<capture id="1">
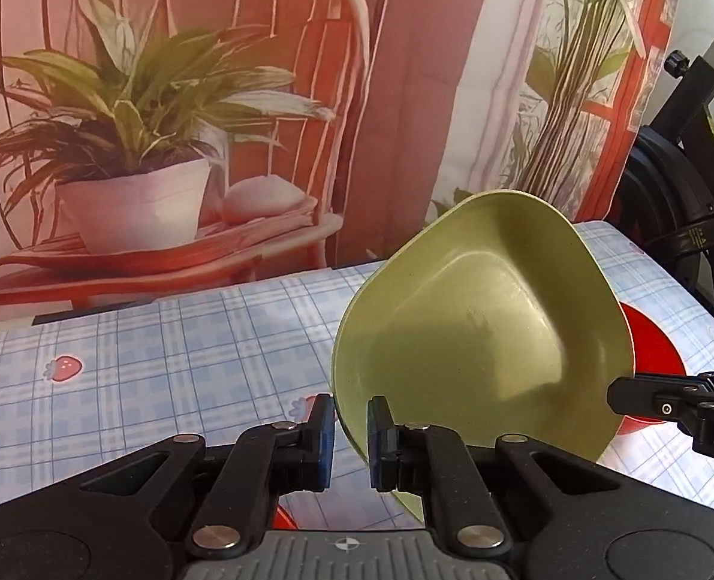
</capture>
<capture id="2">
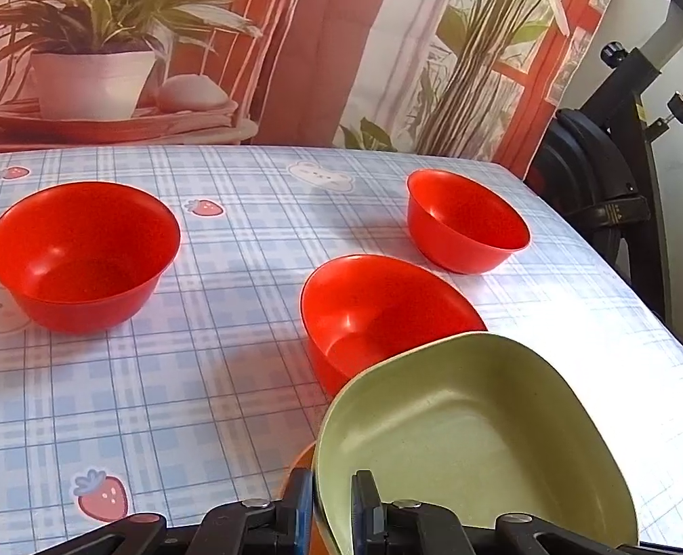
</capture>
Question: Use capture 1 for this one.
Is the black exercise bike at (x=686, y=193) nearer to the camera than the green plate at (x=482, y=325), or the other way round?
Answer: The green plate

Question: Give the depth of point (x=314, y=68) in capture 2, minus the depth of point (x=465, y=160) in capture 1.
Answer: 10.1 cm

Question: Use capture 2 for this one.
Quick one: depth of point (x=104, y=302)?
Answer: About 23.8 cm

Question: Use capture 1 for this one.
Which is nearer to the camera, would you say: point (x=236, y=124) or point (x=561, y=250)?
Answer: Point (x=561, y=250)

